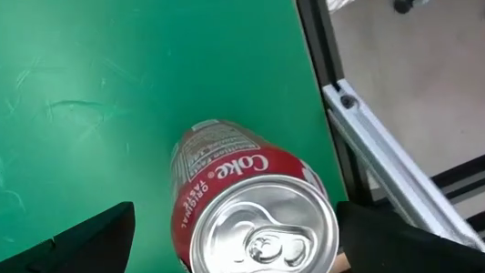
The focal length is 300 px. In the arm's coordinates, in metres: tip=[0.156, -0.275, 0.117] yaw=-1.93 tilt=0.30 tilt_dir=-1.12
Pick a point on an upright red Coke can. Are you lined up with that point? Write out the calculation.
Upright red Coke can: at (251, 235)
Going straight down, the gripper lands at: (235, 216)
Error right in the picture ~ -0.001 m
Error up in the picture ~ 0.001 m
Picture right, in the arm's axes = (cos(yaw), sin(yaw)) = (cos(-1.93), sin(-1.93)) = (-0.352, -0.936)
Picture up, in the arm's axes = (-sin(yaw), cos(yaw)) = (0.936, -0.352)
Move = error right * picture right + error up * picture up = -0.001 * (-0.352, -0.936) + 0.001 * (0.936, -0.352) = (0.001, 0.001) m
Target = tip + move = (0.156, -0.275) + (0.001, 0.001) = (0.157, -0.274) m
Length of the move = sqrt(0.001**2 + 0.001**2) = 0.001 m
Lined up (within 0.02 m)? 0.001 < 0.02, so yes
